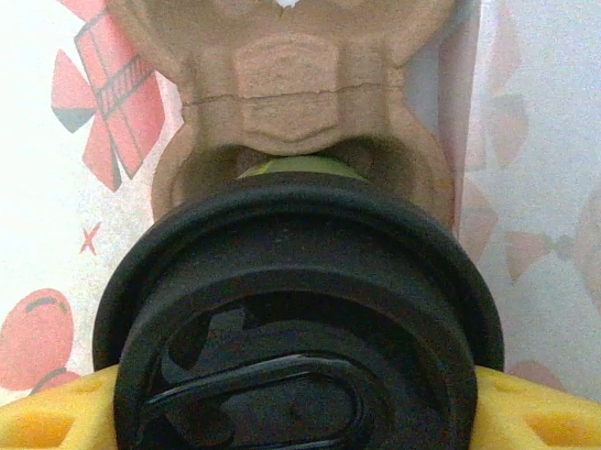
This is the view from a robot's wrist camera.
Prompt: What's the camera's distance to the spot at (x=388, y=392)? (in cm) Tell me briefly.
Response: From the lens, the spot at (x=388, y=392) is about 7.8 cm away.

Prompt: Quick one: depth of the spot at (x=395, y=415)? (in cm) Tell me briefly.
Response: The range from the camera to the spot at (x=395, y=415) is 7.9 cm.

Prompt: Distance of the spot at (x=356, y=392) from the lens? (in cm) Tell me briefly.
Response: Relative to the camera, the spot at (x=356, y=392) sits at a depth of 7.9 cm.

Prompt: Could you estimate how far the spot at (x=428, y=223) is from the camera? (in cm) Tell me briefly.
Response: In this image, the depth of the spot at (x=428, y=223) is roughly 8.0 cm.

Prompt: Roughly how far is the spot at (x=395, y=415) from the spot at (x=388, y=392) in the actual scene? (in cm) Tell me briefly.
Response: The distance from the spot at (x=395, y=415) to the spot at (x=388, y=392) is 0.5 cm.

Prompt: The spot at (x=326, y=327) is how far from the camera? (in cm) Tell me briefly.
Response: The spot at (x=326, y=327) appears at a camera distance of 7.6 cm.

